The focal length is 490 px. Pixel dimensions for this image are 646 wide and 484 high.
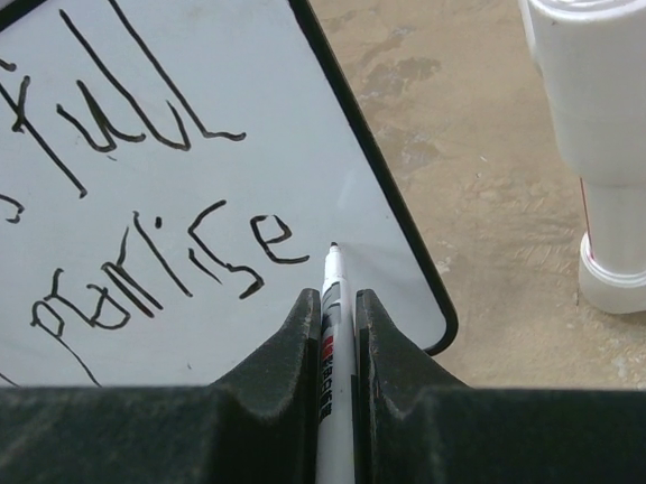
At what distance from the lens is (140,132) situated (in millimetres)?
195

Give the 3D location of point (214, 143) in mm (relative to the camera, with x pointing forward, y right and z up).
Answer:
(194, -42, 38)

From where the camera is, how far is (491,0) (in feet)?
1.23

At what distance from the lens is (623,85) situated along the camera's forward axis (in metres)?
0.10

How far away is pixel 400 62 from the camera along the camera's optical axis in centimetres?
38.9

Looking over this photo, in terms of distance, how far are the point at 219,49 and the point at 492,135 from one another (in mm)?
204

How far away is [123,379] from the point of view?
0.28 metres

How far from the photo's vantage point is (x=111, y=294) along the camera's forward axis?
243mm

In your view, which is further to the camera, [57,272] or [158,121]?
[57,272]

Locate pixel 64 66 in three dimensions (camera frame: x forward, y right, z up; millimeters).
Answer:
(184, -96, 65)

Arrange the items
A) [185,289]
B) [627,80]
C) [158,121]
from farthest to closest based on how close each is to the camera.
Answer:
[185,289]
[158,121]
[627,80]

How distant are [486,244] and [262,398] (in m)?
0.22

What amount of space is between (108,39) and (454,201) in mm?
209

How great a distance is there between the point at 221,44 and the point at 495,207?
0.615 feet

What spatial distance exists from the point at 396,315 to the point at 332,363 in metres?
0.12

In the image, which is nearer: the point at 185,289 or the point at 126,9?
the point at 126,9

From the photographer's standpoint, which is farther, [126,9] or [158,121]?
[158,121]

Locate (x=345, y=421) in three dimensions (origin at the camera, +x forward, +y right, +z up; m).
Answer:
(0.097, 0.005, -0.036)

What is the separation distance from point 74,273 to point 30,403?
0.741ft

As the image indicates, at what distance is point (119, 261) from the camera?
23.1 cm

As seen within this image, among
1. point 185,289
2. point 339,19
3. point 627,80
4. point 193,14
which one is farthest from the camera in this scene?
point 339,19

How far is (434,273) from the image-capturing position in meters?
0.22

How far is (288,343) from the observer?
117 mm
